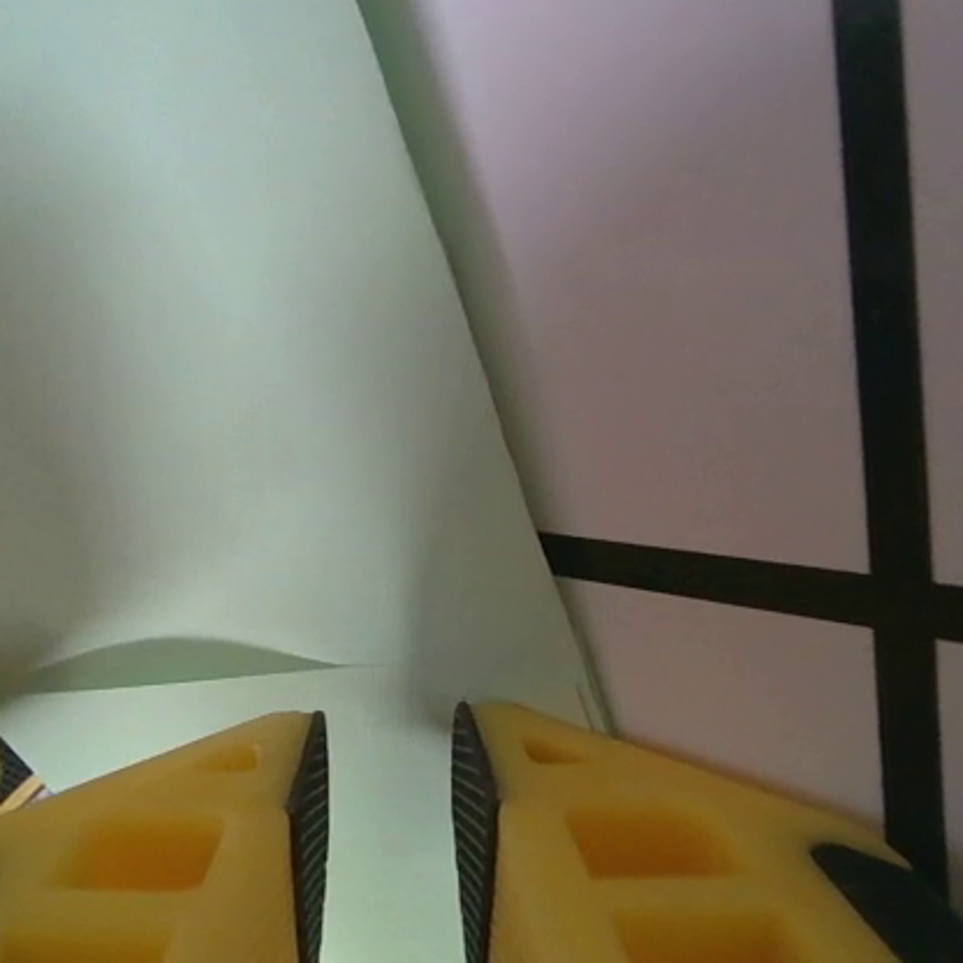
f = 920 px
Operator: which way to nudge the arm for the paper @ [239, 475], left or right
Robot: left
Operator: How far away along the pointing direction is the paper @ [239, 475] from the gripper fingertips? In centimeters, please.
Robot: 2.6
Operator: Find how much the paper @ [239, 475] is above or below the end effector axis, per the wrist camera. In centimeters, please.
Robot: up by 1.7
